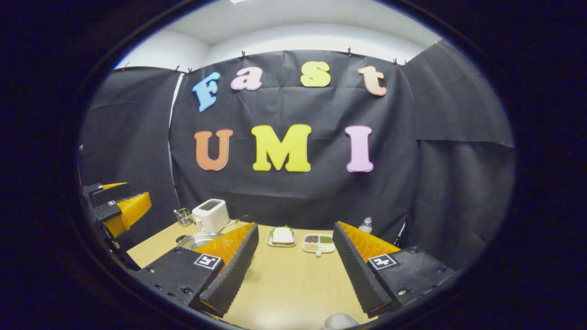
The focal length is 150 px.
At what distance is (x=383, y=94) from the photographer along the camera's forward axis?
73.8 cm

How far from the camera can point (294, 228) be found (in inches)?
36.57

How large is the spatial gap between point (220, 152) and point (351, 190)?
872mm

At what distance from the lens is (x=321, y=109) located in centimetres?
82.0

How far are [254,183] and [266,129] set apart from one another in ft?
1.282

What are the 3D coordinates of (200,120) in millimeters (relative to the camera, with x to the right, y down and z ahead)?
(-642, -368, 807)

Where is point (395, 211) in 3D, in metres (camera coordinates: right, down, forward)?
(0.679, 0.334, 0.790)

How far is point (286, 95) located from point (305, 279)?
1.110 meters

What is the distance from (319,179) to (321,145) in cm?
23.0

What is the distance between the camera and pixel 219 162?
34.47 inches

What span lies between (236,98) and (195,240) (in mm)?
983

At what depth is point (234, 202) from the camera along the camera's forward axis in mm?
913

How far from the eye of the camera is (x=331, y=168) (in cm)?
84.7

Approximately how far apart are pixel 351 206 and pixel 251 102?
1014 mm

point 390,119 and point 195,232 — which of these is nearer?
point 195,232

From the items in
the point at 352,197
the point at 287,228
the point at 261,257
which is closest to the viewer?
the point at 261,257

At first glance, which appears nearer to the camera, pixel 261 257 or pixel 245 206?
pixel 261 257

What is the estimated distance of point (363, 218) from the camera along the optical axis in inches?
33.51

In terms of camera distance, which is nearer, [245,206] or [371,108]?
[371,108]

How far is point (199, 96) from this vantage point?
2.548ft

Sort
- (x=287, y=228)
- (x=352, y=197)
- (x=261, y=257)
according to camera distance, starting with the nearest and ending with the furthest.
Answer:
(x=261, y=257) → (x=287, y=228) → (x=352, y=197)

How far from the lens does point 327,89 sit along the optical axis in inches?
31.20

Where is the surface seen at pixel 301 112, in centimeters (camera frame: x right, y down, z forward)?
(4.5, -38.4, 84.5)
